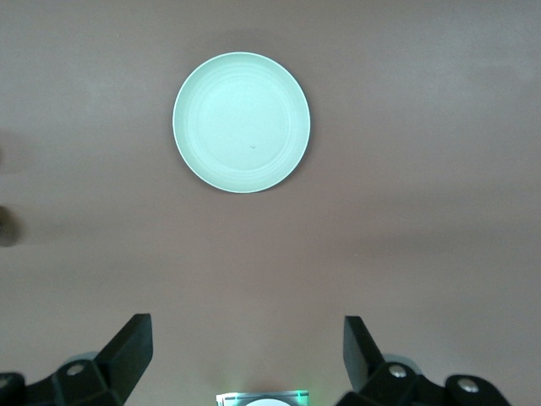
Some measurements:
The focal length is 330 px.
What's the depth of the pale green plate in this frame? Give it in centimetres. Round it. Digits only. 55
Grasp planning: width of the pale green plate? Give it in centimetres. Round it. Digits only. 23
